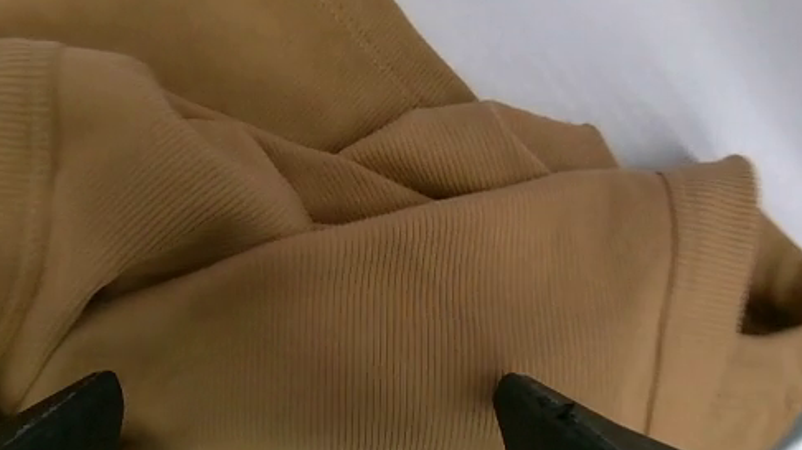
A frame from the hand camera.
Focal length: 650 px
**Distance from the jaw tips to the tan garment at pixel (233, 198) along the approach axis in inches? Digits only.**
1.3

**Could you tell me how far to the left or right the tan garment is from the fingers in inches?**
0.7 left

